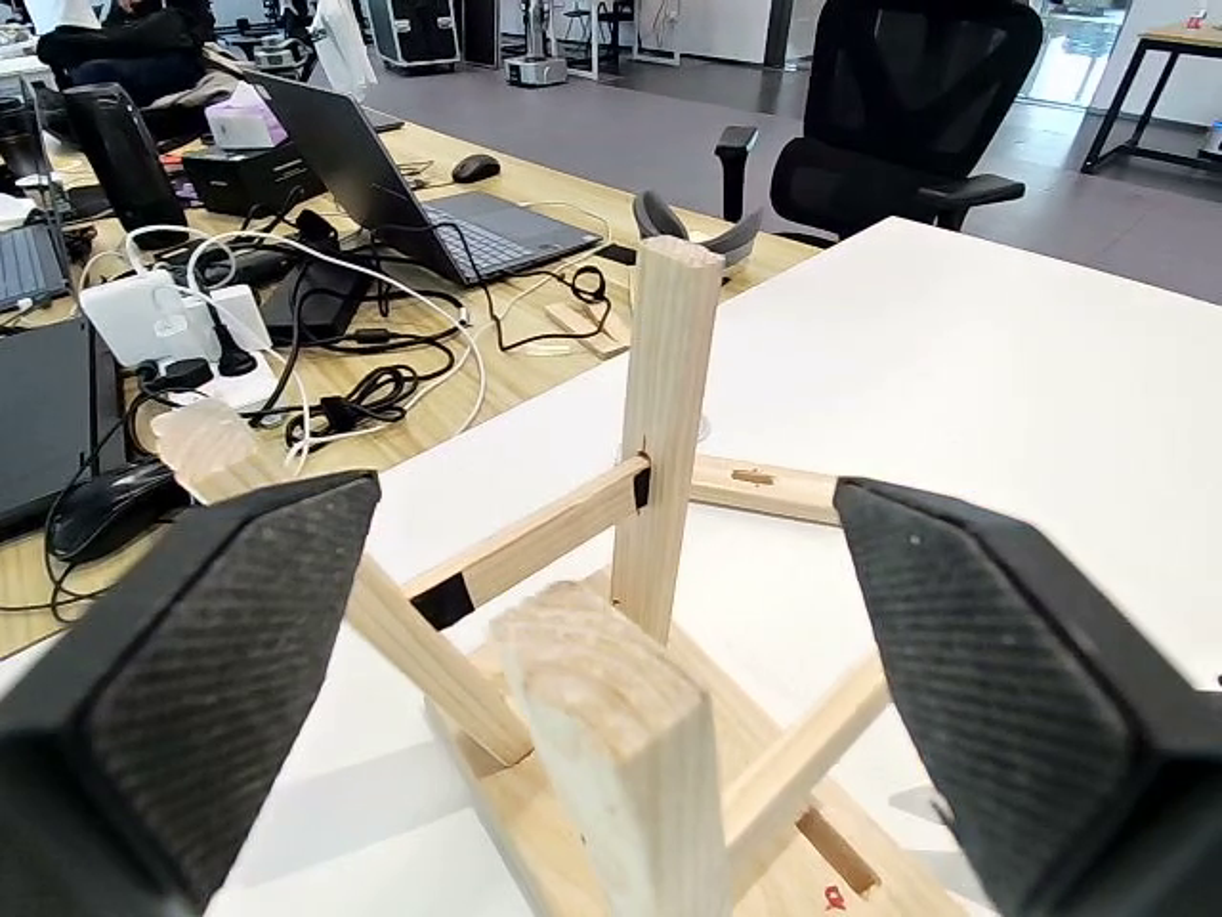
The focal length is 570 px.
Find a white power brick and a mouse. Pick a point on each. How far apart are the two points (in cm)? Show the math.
White power brick: pixel (138, 308), depth ≈ 54.1 cm
Mouse: pixel (476, 170), depth ≈ 111.9 cm
Offset in the image plane ≈ 46.7 cm
Depth offset = 111.9 − 54.1 = 57.8 cm
Total distance = √(offset in the image plane² + depth offset²) = √(46.7² + 57.8²) = 74.3 cm
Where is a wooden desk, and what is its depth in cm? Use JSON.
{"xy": [554, 182], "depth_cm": 108.7}
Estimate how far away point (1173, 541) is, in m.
0.425
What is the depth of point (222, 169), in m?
0.946
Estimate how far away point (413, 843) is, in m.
0.289
